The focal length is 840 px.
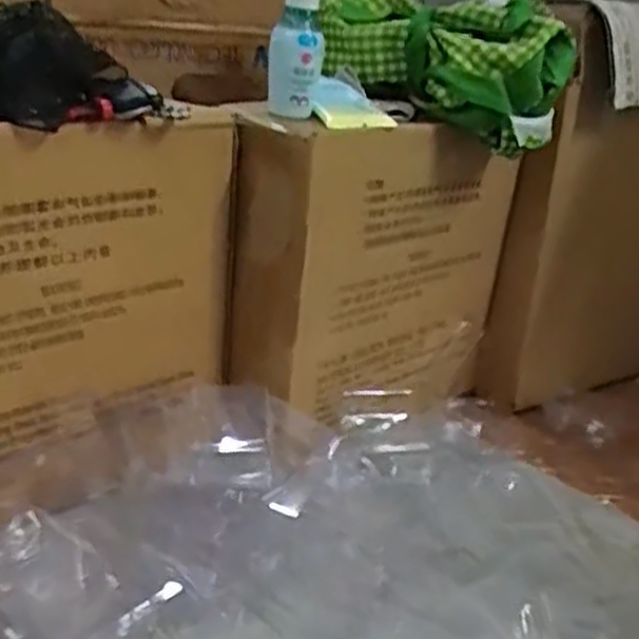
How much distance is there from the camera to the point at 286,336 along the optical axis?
63.2cm

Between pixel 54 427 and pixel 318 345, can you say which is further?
pixel 318 345

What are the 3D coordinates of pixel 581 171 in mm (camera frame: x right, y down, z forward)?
(236, -133, 763)

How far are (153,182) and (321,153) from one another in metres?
0.116

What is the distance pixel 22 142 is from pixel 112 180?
70 mm

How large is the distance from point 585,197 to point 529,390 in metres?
0.200

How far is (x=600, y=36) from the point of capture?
71.9cm

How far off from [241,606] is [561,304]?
47.2 centimetres

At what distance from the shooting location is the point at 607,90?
0.734 m

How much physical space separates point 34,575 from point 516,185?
535 millimetres

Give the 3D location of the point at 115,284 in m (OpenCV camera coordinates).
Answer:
(-0.138, -0.024, 0.568)

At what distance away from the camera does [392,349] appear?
72.6cm

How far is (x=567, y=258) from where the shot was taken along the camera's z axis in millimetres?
810

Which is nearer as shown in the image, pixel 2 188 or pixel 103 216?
pixel 2 188

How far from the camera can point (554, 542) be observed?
2.022 ft

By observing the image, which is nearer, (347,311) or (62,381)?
(62,381)

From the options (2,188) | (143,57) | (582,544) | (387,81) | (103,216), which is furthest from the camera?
(143,57)

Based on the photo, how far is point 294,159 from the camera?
0.583 metres

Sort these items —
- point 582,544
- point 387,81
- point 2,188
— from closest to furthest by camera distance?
point 2,188, point 582,544, point 387,81

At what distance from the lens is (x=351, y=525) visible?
587 mm

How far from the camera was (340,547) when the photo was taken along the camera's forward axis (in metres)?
0.569

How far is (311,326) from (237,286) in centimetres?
6.4

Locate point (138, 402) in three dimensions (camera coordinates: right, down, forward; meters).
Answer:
(-0.132, 0.060, 0.609)
